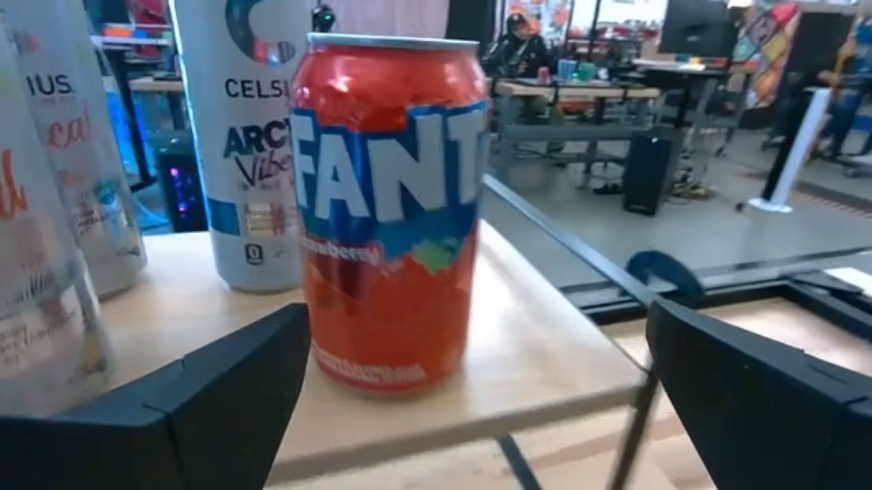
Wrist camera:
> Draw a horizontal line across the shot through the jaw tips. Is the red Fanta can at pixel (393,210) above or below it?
Above.
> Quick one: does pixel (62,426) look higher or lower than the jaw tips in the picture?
Lower.
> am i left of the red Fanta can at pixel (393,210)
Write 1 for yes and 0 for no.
0
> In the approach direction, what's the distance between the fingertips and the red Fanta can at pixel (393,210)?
2.8 cm.
